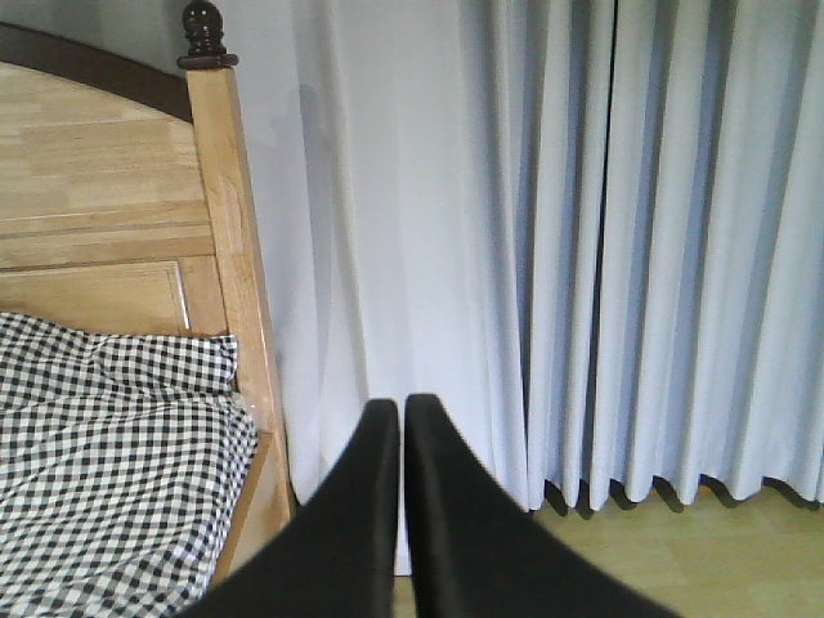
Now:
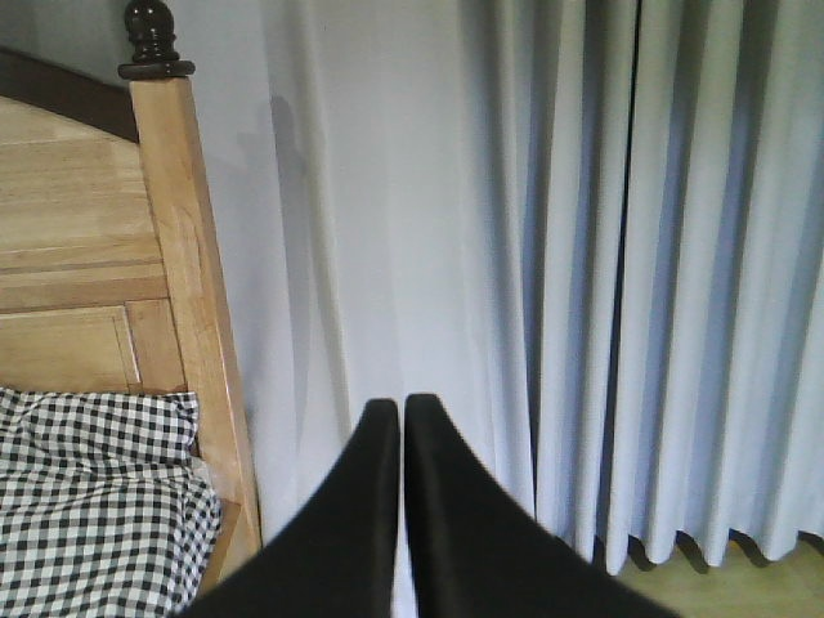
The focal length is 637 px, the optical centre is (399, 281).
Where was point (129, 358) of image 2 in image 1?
[180, 306]
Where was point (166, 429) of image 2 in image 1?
[211, 365]
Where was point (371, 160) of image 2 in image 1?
[385, 140]
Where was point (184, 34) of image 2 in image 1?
[230, 31]
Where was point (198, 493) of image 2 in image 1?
[239, 418]
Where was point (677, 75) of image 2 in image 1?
[652, 68]
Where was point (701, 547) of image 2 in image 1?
[675, 489]
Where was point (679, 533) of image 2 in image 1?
[655, 478]
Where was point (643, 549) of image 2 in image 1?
[623, 490]
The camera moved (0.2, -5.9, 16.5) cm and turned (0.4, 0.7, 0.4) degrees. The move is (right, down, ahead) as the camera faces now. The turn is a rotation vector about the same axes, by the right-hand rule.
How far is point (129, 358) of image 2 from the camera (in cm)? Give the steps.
Match in image 1: (180, 306)
Lens distortion: small
With the camera's turn undone = (180, 306) rotated by (-0.4, -0.7, -0.4) degrees = (171, 312)
Disparity in y = 312 − 358 = -46 px
Pixels from centre = 312 − 281 = 31 px
Depth = (focal length × move down − pixels from centre × move ahead) / disparity = (637 × (-5.9) − 31 × 16.5) / (-46) = (-3758.3 − 511.5) / (-46) = -4269.8 / (-46) = 92.8 cm
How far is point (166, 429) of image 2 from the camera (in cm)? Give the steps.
Match in image 1: (211, 365)
Lens distortion: small
With the camera's turn undone = (211, 365) rotated by (-0.4, -0.7, -0.4) degrees = (203, 371)
Disparity in y = 371 − 429 = -58 px
Pixels from centre = 371 − 281 = 90 px
Depth = (focal length × move down − pixels from centre × move ahead) / disparity = (637 × (-5.9) − 90 × 16.5) / (-58) = (-3758.3 − 1485) / (-58) = -5243.3 / (-58) = 90.4 cm
